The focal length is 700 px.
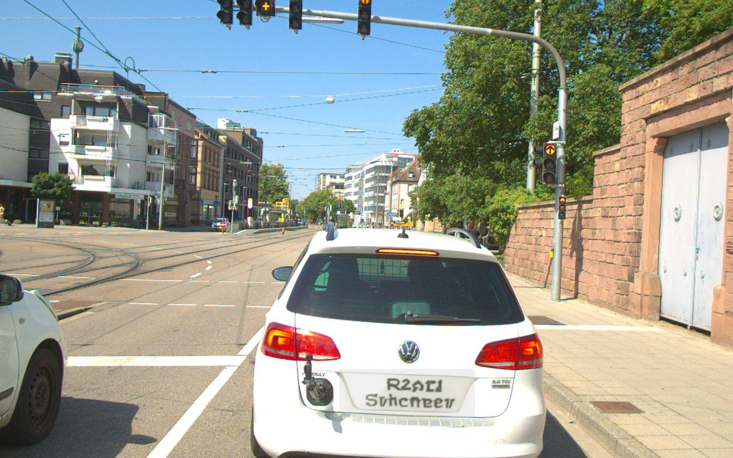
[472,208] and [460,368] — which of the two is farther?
[472,208]

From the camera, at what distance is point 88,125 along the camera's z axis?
6841 centimetres

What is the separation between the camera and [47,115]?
230 feet

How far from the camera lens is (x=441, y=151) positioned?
29422 mm

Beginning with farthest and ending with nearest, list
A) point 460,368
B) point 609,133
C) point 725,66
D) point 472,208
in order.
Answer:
point 472,208, point 609,133, point 725,66, point 460,368

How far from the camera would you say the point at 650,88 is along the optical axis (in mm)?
11559

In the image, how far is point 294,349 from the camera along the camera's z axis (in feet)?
12.2

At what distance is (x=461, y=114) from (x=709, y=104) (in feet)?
50.1

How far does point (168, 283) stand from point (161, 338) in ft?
24.5

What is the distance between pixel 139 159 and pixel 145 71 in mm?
55876

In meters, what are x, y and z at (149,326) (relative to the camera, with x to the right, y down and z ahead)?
(-3.03, 1.29, 9.84)

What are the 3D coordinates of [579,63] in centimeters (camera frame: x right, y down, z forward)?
(711, -527, 2318)

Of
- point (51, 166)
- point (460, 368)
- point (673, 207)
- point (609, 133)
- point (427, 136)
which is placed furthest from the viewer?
point (51, 166)

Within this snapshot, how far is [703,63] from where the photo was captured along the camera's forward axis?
9.72 metres

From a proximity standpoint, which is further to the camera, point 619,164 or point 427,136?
point 427,136

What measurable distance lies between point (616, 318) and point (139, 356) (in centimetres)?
754

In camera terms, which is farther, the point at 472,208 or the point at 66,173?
the point at 66,173

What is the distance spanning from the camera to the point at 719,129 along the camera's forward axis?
978 centimetres

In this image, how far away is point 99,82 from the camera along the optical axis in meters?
73.0

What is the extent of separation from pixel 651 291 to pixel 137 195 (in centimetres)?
6555

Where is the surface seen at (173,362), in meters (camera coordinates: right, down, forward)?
(-2.00, 1.32, 7.29)

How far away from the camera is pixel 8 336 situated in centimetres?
418

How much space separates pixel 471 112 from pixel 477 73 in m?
2.23
